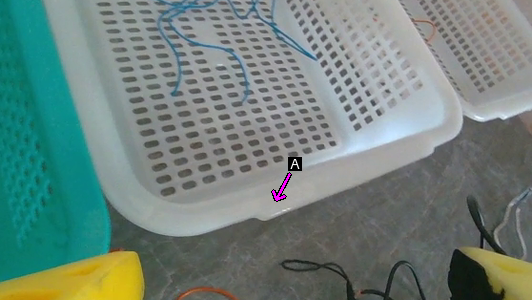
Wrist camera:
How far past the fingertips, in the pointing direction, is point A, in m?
0.082 metres.

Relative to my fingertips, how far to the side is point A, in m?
Left 0.009 metres.

